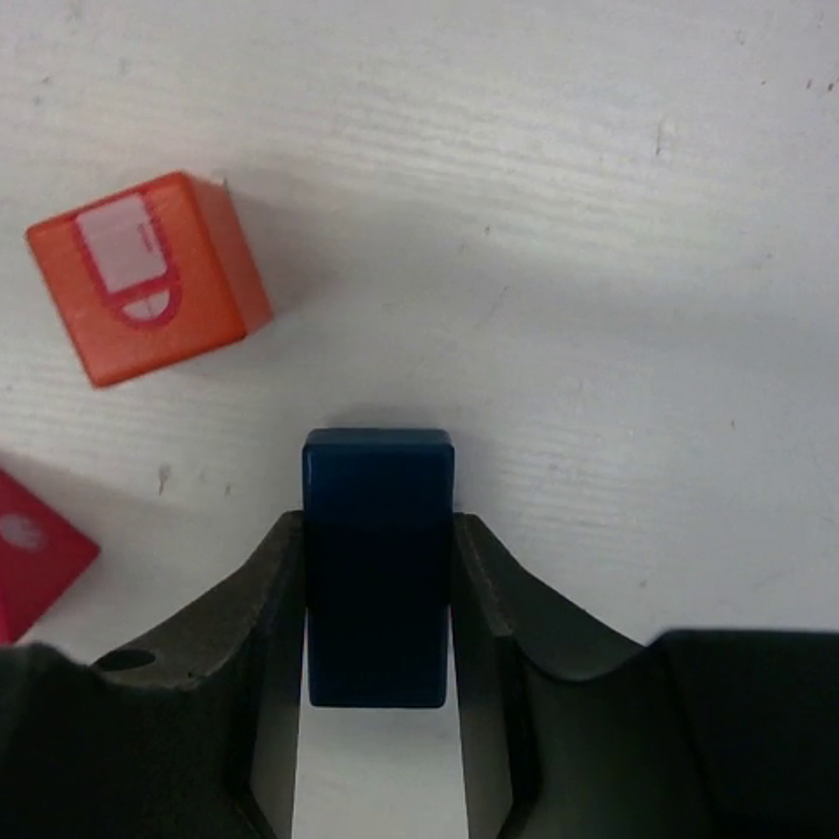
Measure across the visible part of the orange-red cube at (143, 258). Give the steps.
Real size ≈ 2.9 cm
Edge pixels: (119, 193), (182, 359)
Size in the image = √((182 - 119)² + (359 - 193)²) = 178 px
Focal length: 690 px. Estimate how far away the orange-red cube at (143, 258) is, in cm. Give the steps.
Depth = focal length × real size / size in the image = 690 × 2.9 / 178 = 11.2 cm
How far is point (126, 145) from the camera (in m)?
0.14
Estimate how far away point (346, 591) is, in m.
0.14
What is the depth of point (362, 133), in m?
0.13
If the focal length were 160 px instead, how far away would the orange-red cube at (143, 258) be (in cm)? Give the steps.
Depth = focal length × real size / size in the image = 160 × 2.9 / 178 = 2.6 cm
